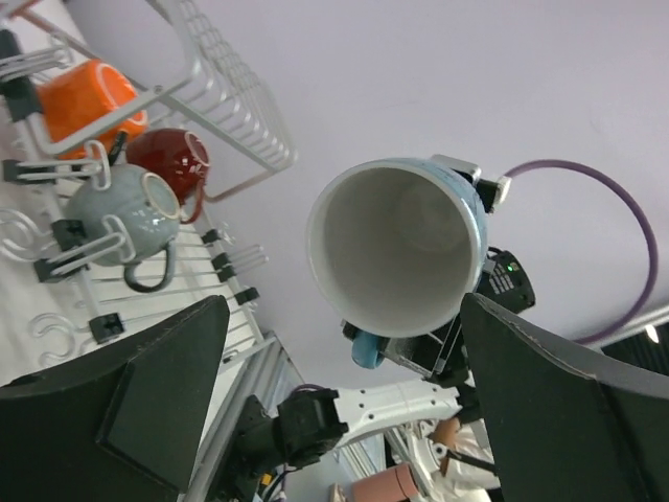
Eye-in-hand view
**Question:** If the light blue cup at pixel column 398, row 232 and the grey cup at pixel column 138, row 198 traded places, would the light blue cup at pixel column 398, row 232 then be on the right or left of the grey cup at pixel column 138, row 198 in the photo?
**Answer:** Left

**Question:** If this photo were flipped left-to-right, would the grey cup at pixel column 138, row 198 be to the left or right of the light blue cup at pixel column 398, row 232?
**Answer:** Right

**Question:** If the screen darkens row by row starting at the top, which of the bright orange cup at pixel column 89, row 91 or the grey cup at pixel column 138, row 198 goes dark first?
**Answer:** The bright orange cup

